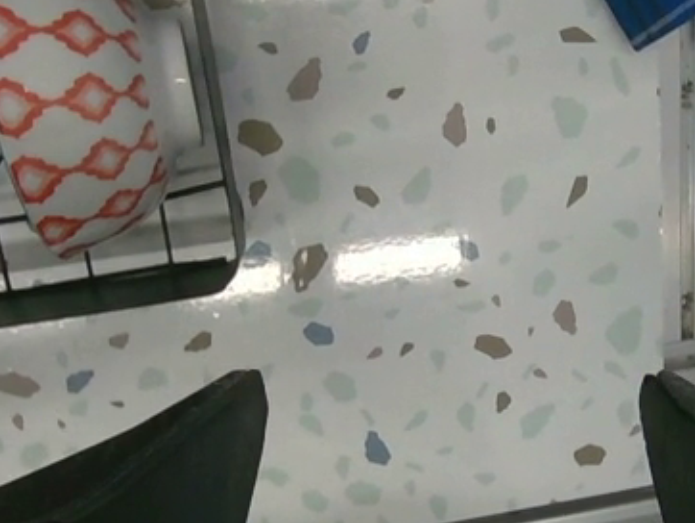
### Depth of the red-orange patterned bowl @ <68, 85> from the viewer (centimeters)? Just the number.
25.0

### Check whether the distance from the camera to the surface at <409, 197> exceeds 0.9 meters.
no

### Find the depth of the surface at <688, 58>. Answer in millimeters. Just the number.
390

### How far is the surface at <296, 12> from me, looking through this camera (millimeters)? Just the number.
356

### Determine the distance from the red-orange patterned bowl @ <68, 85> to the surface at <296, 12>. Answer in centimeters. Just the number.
13.7

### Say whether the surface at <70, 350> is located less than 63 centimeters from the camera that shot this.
yes

